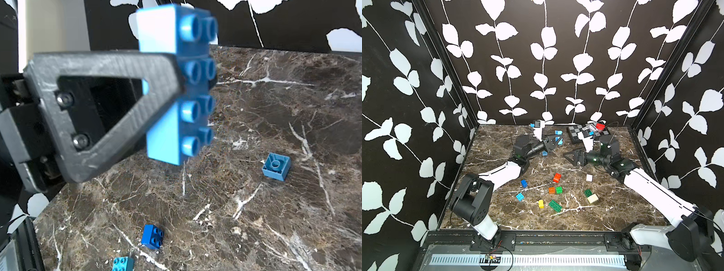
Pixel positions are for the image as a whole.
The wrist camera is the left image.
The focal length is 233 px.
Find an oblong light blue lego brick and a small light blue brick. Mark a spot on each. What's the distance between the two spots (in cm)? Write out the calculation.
Oblong light blue lego brick: pixel (165, 135), depth ≈ 11.0 cm
Small light blue brick: pixel (276, 165), depth ≈ 37.4 cm
Offset in the image plane ≈ 17.0 cm
Depth offset = 37.4 - 11.0 = 26.4 cm
Total distance = sqrt(offset in the image plane^2 + depth offset^2) = sqrt(17.0^2 + 26.4^2) = 31.4 cm
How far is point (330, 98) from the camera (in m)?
0.41
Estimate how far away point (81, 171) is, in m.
0.12
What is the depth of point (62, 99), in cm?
11.6
